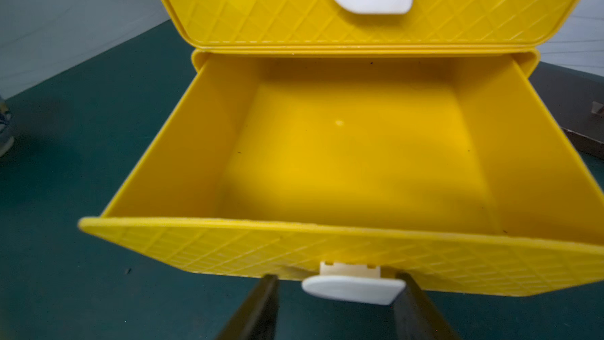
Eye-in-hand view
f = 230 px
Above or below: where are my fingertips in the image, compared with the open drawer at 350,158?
below

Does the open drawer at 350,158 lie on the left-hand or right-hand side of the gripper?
right

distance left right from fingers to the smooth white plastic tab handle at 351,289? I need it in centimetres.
right: 0.5

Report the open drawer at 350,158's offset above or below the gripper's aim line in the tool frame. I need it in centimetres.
up: 1.4

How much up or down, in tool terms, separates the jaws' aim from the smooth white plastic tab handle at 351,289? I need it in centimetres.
up: 0.6

